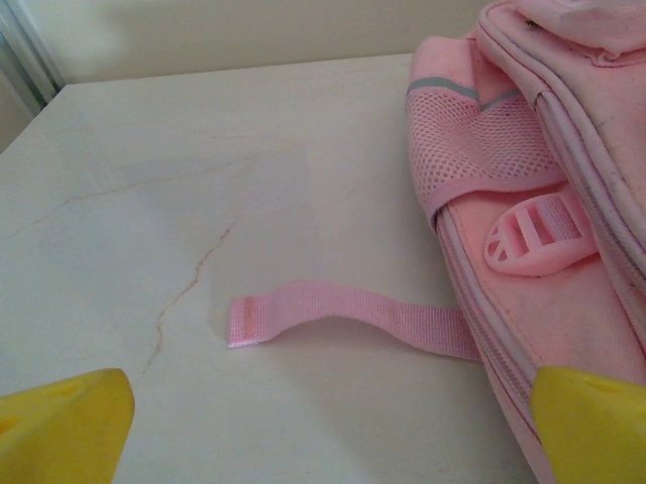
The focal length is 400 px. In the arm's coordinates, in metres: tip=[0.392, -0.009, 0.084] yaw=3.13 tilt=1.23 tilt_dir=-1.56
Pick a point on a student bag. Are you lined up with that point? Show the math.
Student bag: at (545, 304)
Where the gripper would land if it went straight down: (343, 473)
Offset right in the image ~ 0.072 m
Offset up in the image ~ 0.038 m
Image right, in the arm's axes = (cos(yaw), sin(yaw)) = (cos(3.13), sin(3.13)) = (-1.000, 0.012)
Image up, in the arm's axes = (-sin(yaw), cos(yaw)) = (-0.012, -1.000)
Move = offset right * image right + offset up * image up = 0.072 * (-1.000, 0.012) + 0.038 * (-0.012, -1.000) = (-0.072, -0.037) m
Goal = tip + move = (0.392, -0.009) + (-0.072, -0.037) = (0.320, -0.046) m
Length of the move = sqrt((-0.072)**2 + (-0.037)**2) = 0.081 m
Lined up (within 0.02 m)? 0.081 >= 0.02, so no
